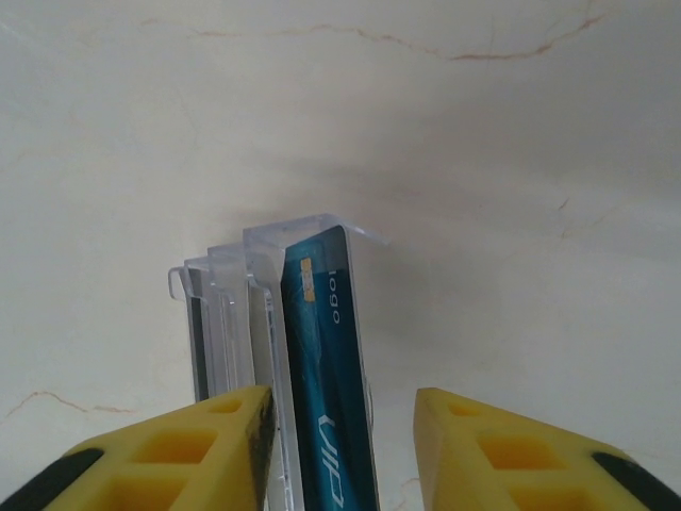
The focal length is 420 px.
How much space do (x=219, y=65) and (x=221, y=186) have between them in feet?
0.213

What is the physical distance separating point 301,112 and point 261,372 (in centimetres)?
12.8

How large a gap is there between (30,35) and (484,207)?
290 mm

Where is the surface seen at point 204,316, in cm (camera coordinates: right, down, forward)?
(-6.9, 3.2, 21.5)

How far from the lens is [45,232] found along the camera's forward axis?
0.813ft

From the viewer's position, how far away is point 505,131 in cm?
17.9

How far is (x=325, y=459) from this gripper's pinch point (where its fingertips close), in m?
0.018

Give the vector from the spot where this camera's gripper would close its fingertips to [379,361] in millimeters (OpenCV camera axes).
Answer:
(17, 14, 96)

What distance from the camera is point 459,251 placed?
18.3cm

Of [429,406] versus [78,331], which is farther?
[78,331]

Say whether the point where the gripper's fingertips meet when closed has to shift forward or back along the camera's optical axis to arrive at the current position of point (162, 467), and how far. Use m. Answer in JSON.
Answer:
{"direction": "back", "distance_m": 0.033}

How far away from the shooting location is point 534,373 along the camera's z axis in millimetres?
172

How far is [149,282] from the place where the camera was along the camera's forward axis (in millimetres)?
226

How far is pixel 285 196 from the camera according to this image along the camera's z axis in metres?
0.206

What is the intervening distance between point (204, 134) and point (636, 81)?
0.198 m

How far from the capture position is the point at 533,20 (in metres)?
0.178

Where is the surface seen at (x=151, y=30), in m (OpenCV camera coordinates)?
(-0.105, -0.126, 0.233)

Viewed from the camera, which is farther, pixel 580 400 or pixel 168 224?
pixel 168 224

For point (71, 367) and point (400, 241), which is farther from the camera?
point (71, 367)

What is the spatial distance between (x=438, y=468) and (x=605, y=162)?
0.496ft

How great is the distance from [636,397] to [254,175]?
0.631 ft

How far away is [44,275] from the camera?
0.246m

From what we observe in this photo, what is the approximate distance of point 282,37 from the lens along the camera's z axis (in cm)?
21.0

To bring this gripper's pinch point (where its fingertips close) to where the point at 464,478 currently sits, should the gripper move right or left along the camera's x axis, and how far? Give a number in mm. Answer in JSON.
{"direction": "right", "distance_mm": 17}

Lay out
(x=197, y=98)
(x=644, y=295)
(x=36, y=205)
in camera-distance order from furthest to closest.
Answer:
(x=36, y=205) → (x=197, y=98) → (x=644, y=295)

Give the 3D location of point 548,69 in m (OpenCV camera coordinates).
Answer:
(0.089, -0.079, 0.176)

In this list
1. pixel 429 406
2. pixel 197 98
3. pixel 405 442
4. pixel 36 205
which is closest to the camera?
pixel 429 406
